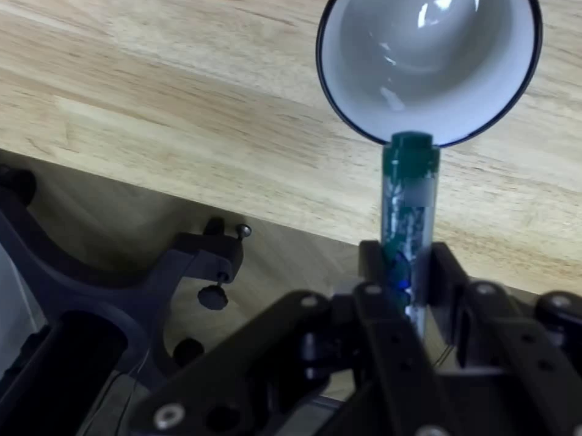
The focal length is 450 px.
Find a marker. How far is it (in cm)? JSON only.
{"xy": [407, 219], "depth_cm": 15.2}
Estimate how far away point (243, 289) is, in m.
1.580
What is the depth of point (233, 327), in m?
1.749
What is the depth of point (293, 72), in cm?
30.2
